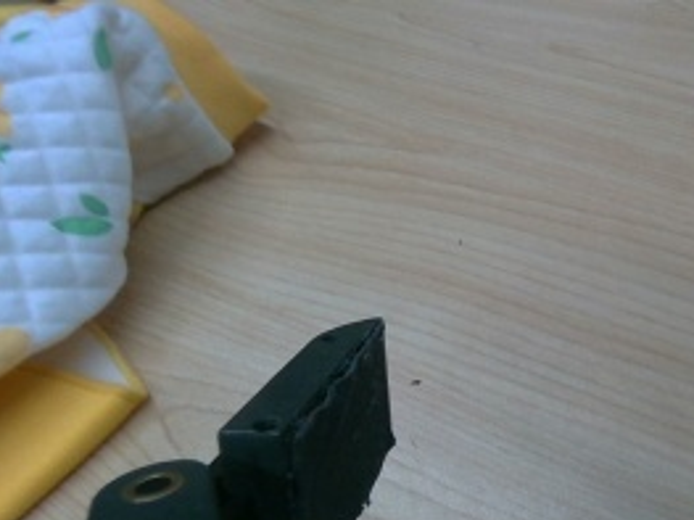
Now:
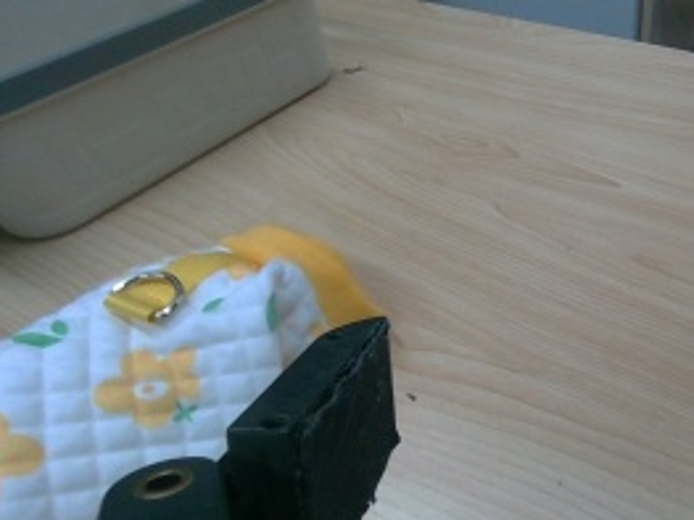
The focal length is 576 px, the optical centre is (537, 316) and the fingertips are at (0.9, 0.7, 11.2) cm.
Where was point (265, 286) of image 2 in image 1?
[90, 20]
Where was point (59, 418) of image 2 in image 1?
out of view
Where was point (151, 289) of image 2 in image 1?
out of view
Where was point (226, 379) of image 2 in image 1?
[46, 118]
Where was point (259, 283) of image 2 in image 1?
[83, 17]
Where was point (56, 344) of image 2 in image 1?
out of view
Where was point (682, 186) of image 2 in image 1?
out of view
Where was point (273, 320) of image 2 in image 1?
[104, 59]
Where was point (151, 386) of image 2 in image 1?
out of view
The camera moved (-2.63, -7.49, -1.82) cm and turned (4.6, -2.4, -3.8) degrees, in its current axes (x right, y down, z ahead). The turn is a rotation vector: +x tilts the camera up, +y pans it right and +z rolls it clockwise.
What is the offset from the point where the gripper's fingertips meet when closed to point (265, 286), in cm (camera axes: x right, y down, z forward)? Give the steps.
Same point in image 1: (90, 20)
Lens distortion: small
Without the rotation = (90, 20) rotated by (-4.6, 2.4, 3.8) degrees = (161, 58)
Parallax in y = 58 - 286 = -228 px
Pixels from centre = 58 - 316 = -258 px
Depth = (focal length * move down - pixels from centre * move ahead) / parallax = (576 * (-7.49) - (-258) * (-1.82)) / (-228) = (-4314.24 - 469.56) / (-228) = -4783.8 / (-228) = 21.0 cm
Right of the camera = (x - centre x) * depth / focal length = (265 - 537) * 21.0 / 576 = -9.9 cm
Down from the camera = (y - centre y) * depth / focal length = (286 - 316) * 21.0 / 576 = -1.1 cm
From the fingertips = (right, down, depth) - fingertips = (-9.9, -1.1, 21.0) - (0.9, 0.7, 11.2) = (-10.8, -1.8, 9.8) cm
Between the fingers? no
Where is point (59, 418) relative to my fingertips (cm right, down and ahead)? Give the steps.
Same point in image 1: out of view, so can't triangulate
Estimated depth ~ 17.4 cm
Right of the camera ~ -14.6 cm
Down from the camera ~ 3.1 cm
From the fingertips = (right, down, depth) - fingertips = (-14.6, 3.1, 17.4) - (0.9, 0.7, 11.2) = (-15.5, 2.4, 6.2) cm
Between the fingers? no
